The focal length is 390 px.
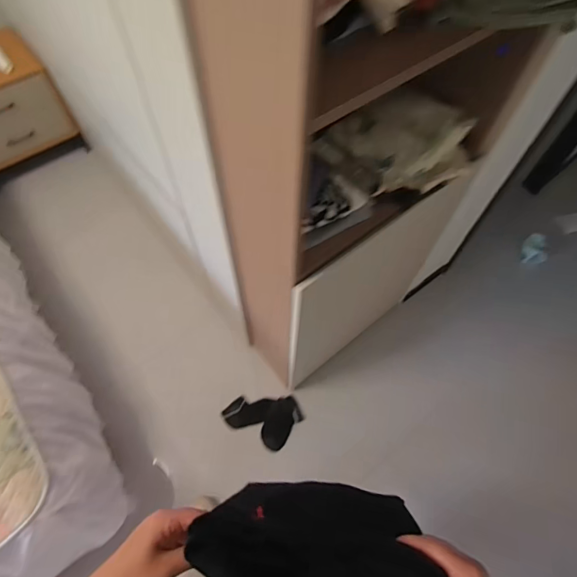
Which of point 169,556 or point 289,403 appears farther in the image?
point 289,403

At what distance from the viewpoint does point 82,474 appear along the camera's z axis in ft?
3.026

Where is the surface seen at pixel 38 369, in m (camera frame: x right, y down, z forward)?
(-0.678, 0.215, 1.045)

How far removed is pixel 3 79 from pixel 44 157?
0.369 meters

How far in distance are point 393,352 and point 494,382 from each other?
43.2cm

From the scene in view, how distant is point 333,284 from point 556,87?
0.791 metres

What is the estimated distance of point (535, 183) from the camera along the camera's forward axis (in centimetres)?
197.3

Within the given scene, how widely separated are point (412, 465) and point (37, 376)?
151.1 centimetres

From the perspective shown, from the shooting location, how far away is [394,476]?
1.760m

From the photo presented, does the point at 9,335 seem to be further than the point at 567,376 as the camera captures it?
No

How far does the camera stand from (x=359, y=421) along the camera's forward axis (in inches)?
56.91

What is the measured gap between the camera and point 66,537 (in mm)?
881

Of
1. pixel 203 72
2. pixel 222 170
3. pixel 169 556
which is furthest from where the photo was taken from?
pixel 222 170

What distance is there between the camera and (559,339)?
140.2 centimetres

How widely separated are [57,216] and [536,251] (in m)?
2.117

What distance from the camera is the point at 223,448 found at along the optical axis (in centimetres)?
137.4

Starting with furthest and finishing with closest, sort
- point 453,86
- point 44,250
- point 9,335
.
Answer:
1. point 44,250
2. point 9,335
3. point 453,86

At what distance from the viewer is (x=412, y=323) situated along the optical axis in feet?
5.953

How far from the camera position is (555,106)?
99.2 centimetres

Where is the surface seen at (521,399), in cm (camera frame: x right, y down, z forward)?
(88.9, 41.9, 149.9)

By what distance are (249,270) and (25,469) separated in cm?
65.3

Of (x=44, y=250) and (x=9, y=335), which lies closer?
(x=9, y=335)

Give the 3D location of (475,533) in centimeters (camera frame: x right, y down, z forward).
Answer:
(72.0, 93.6, 153.0)
